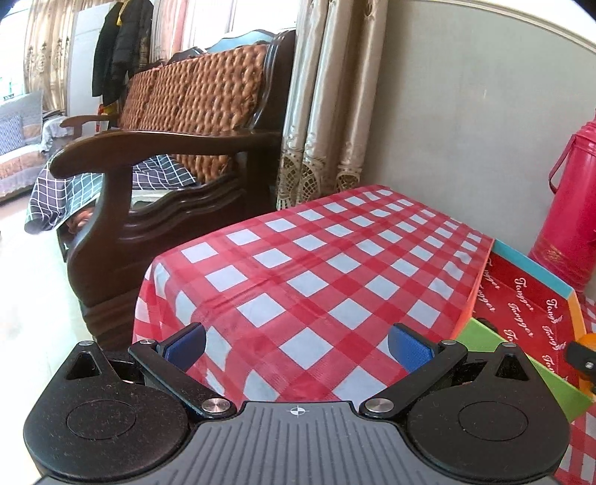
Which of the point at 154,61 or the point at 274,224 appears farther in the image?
the point at 154,61

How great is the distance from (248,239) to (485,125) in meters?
0.573

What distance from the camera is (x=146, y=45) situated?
50.92 inches

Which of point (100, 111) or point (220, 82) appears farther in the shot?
point (100, 111)

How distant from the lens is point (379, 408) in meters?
0.060

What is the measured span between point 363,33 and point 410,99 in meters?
0.205

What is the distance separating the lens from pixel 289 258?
33.2 centimetres

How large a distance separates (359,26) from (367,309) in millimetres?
658

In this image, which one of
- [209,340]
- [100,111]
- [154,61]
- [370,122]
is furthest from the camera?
[100,111]

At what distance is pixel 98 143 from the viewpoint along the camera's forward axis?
393 millimetres

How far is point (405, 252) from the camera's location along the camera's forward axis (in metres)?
0.392

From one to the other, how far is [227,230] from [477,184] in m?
0.555

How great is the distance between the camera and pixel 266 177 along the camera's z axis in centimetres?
78.8

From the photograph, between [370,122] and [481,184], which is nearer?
[481,184]

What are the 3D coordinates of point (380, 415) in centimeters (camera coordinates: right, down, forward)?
(2.0, 3.8, 5.8)

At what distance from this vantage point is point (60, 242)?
524 millimetres

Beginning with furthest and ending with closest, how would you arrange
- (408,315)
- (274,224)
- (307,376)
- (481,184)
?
(481,184) → (274,224) → (408,315) → (307,376)

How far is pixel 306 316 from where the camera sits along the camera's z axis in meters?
0.258

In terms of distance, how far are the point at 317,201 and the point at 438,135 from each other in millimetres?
364

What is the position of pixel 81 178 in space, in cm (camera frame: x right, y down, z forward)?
(-70.1, -26.0, 67.5)

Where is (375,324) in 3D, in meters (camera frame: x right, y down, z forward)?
(0.076, 0.064, 0.260)

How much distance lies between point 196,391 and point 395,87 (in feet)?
2.475

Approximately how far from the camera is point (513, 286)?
13.49 inches
